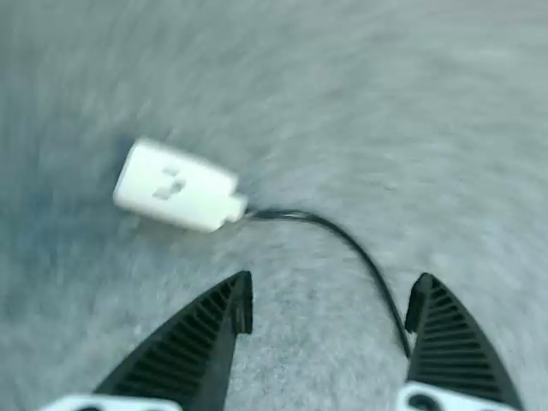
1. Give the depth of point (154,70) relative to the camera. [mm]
220 mm
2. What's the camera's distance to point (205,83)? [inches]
8.9 in
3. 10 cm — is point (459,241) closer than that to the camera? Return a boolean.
False
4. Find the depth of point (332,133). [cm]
23.4 cm
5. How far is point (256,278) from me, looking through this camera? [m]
0.203 m
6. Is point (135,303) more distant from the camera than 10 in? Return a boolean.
False
